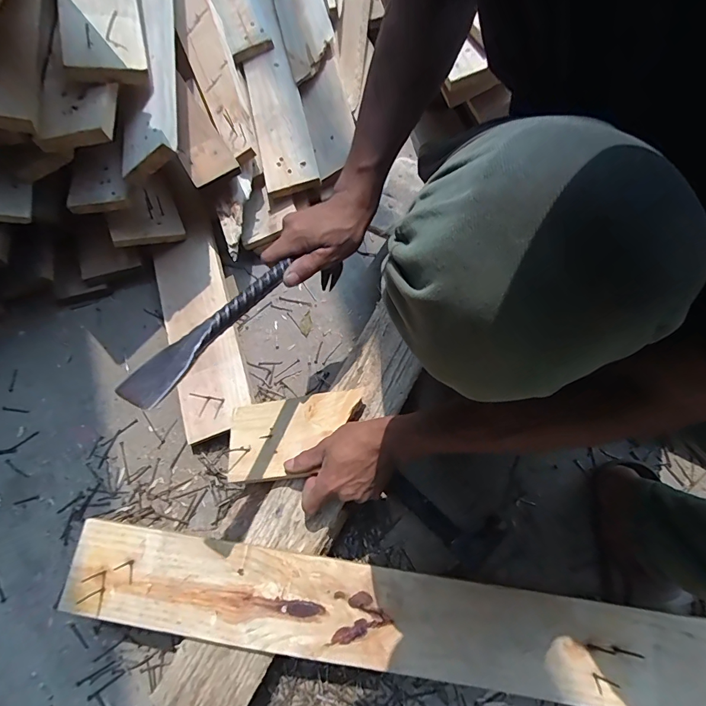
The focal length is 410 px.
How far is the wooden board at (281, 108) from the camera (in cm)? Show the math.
Endpoints: (274, 39), (308, 188)
True size ~ 26.6 cm
Size in pixels = sqrt((308 - 274)**2 + (188 - 39)**2) = 153 px
Depth = focal length * true size / size in pixels = 410 * 26.6 / 153 = 71.3 cm
